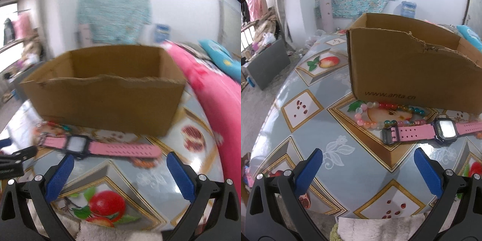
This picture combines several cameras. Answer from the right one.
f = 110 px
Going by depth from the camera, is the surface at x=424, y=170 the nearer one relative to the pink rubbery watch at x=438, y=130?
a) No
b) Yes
b
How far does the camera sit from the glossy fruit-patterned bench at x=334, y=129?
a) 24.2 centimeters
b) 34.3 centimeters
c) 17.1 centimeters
c
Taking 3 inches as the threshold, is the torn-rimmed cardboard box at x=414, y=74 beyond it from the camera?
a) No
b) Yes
b
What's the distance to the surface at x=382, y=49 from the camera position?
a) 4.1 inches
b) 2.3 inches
a
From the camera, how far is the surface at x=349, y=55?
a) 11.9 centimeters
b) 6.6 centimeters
a
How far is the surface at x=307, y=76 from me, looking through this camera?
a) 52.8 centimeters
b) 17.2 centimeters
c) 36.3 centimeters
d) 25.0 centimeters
d
